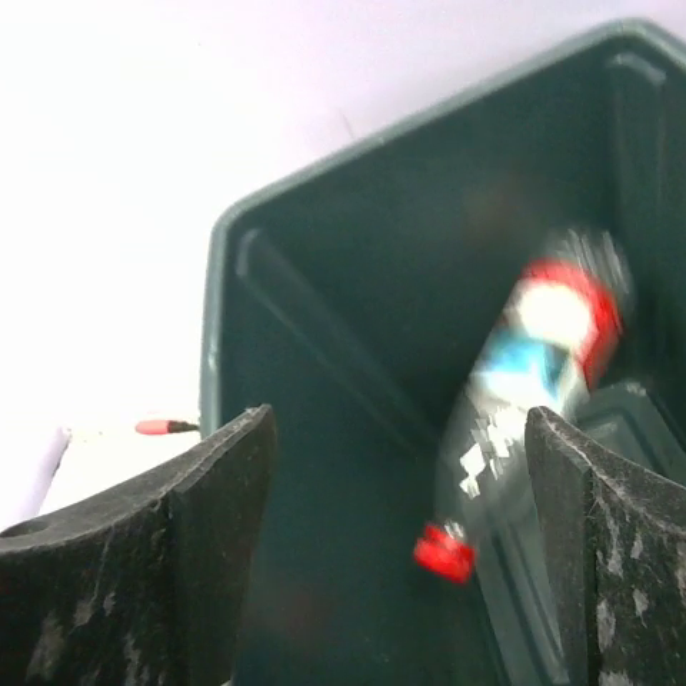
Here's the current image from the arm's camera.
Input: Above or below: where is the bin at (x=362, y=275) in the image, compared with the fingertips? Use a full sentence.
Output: The bin at (x=362, y=275) appears above the fingertips in the image.
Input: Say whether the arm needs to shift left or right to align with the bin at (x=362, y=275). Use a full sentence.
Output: The lateral correction needed for the bin at (x=362, y=275) is to the left.
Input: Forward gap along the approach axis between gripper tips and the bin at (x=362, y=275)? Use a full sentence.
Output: The approach-axis offset between the TCP and the bin at (x=362, y=275) is 0.200 m.
